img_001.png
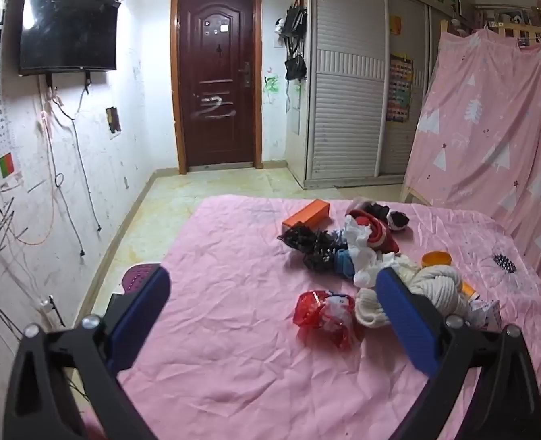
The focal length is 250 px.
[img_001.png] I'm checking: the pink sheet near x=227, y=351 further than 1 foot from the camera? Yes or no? No.
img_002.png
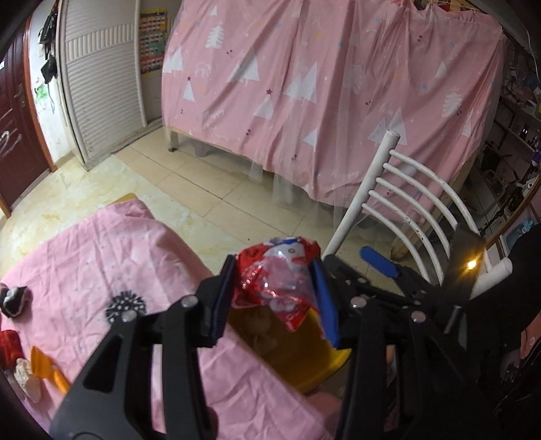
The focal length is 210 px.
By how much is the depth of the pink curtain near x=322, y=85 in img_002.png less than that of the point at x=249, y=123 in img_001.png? 5.2 feet.
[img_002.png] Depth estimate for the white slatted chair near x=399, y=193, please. 1.2 feet.
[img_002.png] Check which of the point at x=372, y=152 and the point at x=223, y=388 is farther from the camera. The point at x=372, y=152.
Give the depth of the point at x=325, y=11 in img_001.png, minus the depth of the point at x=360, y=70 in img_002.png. 2.1 feet.
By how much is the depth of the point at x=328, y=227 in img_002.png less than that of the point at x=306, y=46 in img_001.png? 1.0 feet.
